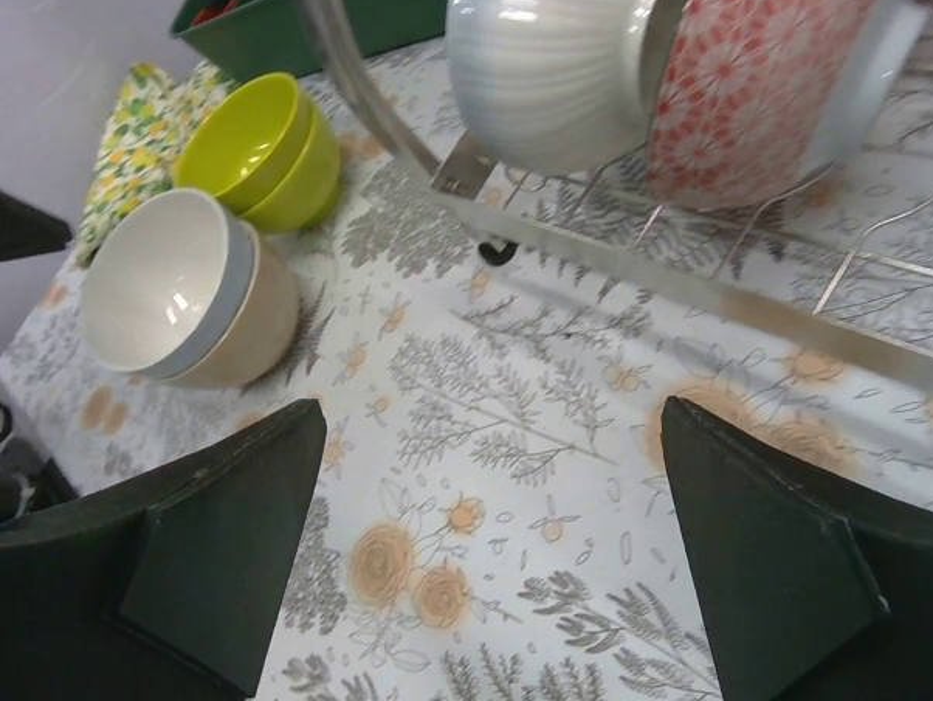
Query: The beige bowl at (256, 321) right of the gripper? (Y/N)
Result: N.
Query: How far should the end effector advance along its axis to be level with the white ribbed bowl at (566, 50)?
Result: About 13.3 cm along the axis.
Query: How far are the gripper fingertips from the pink-patterned bowl at (760, 73)?
Result: Something like 12.1 cm.
Query: Looking down the gripper's axis, how far ahead of the tips is the beige bowl at (256, 321)?
Result: 15.8 cm in the pointing direction.
Query: For alignment with the white ribbed bowl at (566, 50), would you move the gripper left or right?
Result: It's right for the white ribbed bowl at (566, 50).
